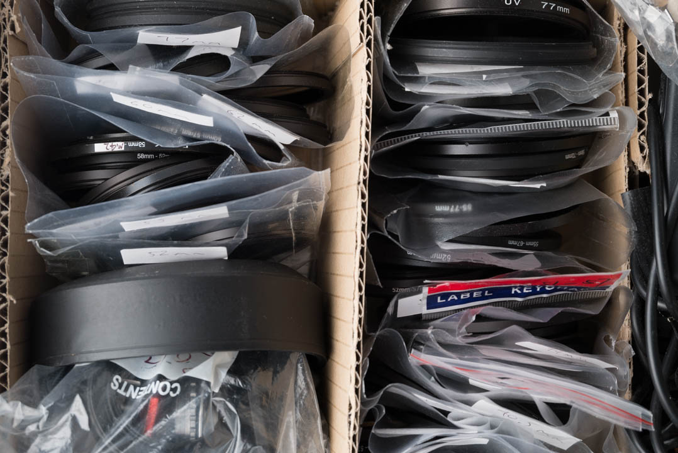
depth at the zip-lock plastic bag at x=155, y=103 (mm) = 319
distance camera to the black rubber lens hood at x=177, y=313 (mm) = 296
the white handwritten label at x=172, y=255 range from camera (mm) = 323
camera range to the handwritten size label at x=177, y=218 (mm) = 316
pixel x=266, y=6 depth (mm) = 342
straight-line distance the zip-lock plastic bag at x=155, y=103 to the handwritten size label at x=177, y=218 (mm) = 44
